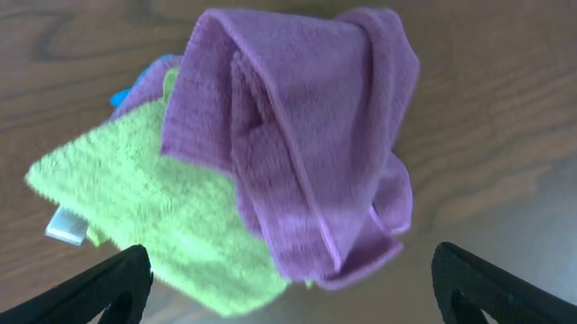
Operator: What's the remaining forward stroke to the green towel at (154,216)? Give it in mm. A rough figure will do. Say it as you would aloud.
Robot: seventy-three millimetres
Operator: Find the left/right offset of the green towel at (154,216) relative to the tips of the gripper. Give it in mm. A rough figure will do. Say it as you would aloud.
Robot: left seventy-nine millimetres
